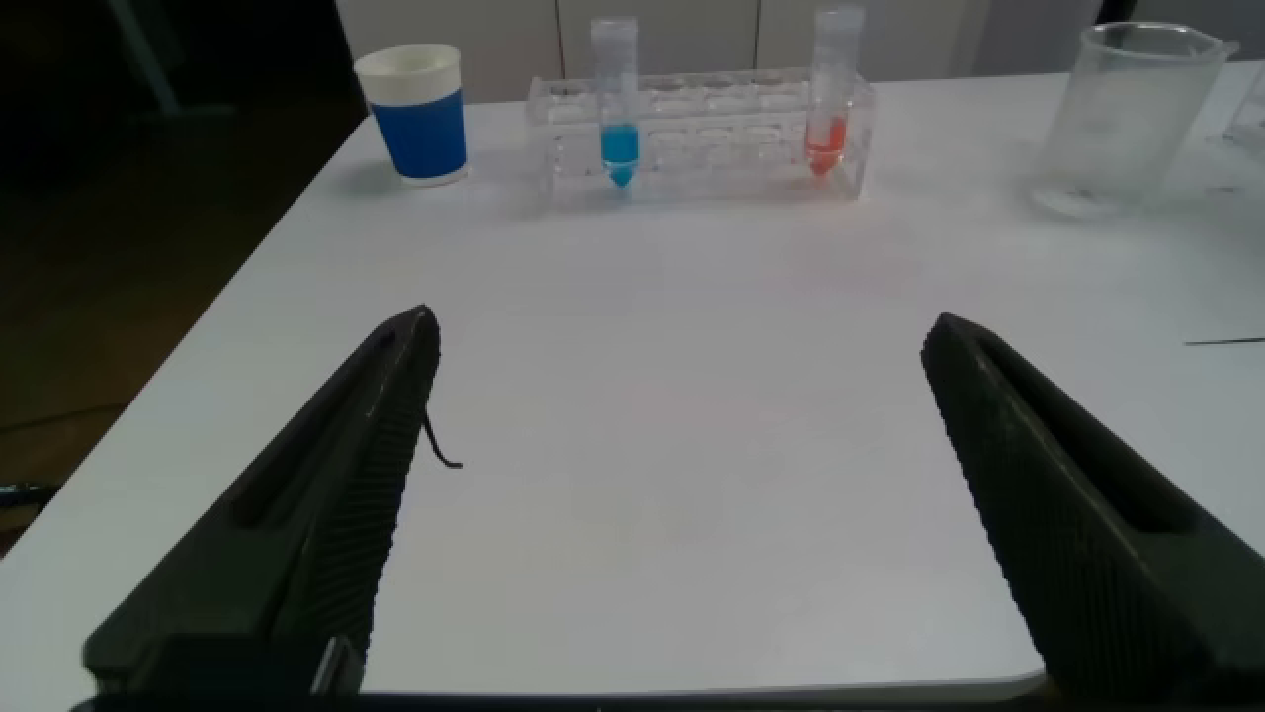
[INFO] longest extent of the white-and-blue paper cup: 4.2 inches
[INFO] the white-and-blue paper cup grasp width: 2.5 inches
